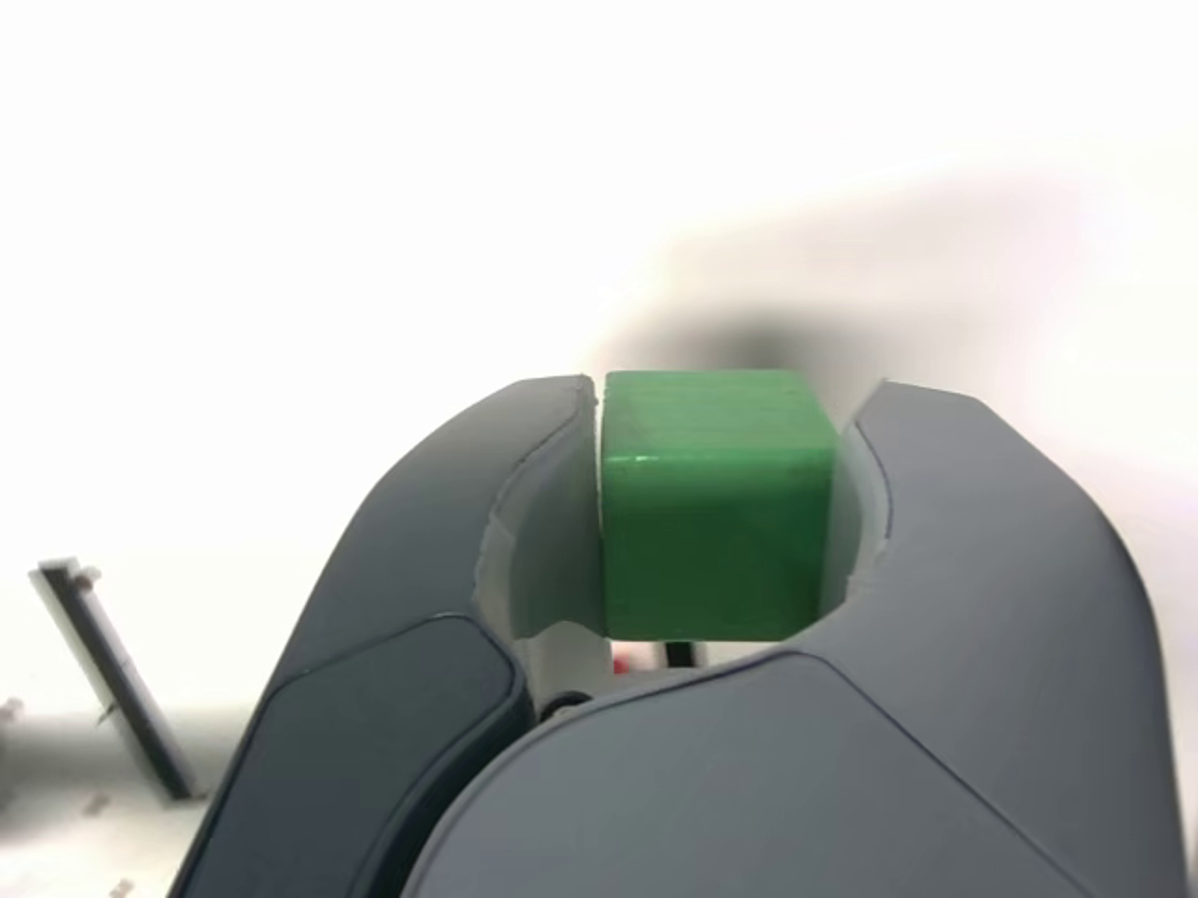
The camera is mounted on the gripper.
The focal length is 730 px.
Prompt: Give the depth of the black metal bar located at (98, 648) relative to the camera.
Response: approximately 33.8 cm

